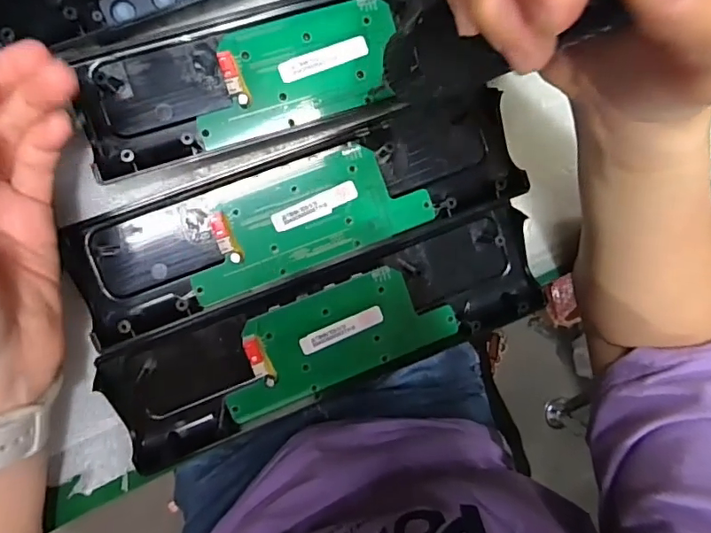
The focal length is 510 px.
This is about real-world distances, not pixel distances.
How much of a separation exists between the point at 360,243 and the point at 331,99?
3.13 inches

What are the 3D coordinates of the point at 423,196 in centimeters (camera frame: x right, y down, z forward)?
(3.8, -4.0, 29.1)

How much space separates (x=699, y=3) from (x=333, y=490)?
38.5 cm

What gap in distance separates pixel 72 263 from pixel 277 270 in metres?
0.11

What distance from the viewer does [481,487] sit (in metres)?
0.32

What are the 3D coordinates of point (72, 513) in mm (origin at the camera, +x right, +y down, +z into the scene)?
(-161, 140, 292)

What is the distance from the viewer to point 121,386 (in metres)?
0.28

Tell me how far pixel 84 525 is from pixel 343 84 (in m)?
1.14

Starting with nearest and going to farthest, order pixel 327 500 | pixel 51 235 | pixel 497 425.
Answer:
pixel 51 235 → pixel 327 500 → pixel 497 425

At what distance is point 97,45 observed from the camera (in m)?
0.26

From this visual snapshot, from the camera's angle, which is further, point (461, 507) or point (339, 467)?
point (339, 467)

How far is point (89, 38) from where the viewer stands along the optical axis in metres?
0.26

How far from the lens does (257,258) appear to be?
279 millimetres

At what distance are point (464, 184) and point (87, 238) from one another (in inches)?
8.31

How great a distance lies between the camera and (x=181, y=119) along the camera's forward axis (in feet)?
0.91

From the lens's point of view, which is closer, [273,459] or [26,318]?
[26,318]

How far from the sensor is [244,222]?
277 millimetres

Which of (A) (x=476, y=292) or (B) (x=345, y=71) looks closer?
(B) (x=345, y=71)

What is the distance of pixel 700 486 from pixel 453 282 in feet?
0.51

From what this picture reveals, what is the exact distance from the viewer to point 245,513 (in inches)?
17.16

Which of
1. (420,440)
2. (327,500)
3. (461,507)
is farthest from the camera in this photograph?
(420,440)

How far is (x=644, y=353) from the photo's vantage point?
299 millimetres

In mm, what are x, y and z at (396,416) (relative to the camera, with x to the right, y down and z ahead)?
(38, 138, 471)
